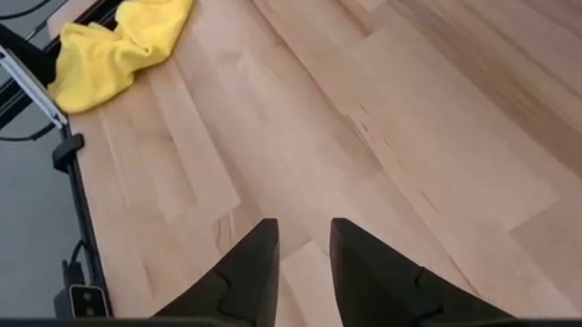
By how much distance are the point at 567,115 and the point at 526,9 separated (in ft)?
0.38

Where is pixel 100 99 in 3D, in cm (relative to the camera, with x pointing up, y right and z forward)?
(9.4, -28.1, 57.9)

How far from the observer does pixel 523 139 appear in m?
0.34

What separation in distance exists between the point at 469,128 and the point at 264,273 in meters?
0.34

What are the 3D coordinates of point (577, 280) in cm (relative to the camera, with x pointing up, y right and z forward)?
(-8.4, 20.4, 29.4)

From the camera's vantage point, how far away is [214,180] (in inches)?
17.96

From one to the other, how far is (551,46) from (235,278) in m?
0.40

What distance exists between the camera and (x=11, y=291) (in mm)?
1742

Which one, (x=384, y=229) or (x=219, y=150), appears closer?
(x=384, y=229)

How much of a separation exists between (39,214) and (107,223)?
5.587ft

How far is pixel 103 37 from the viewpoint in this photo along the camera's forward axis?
22.74 inches

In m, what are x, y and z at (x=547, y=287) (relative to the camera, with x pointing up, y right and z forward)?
(-0.091, 0.187, 0.299)

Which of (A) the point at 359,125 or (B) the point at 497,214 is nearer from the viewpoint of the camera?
(B) the point at 497,214

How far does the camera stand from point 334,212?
38.5cm

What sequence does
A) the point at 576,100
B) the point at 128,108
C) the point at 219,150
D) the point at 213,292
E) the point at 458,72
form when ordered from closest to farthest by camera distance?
the point at 213,292
the point at 576,100
the point at 458,72
the point at 219,150
the point at 128,108

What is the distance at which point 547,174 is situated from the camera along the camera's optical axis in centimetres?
32.7

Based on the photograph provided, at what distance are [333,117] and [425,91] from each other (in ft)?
0.30

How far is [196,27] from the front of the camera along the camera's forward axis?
0.57 metres

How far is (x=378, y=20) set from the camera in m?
0.45

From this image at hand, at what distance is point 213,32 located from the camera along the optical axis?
552 millimetres

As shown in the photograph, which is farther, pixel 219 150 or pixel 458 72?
pixel 219 150

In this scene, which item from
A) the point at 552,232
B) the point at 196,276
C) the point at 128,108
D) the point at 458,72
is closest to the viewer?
the point at 552,232

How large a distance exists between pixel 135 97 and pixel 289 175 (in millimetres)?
287
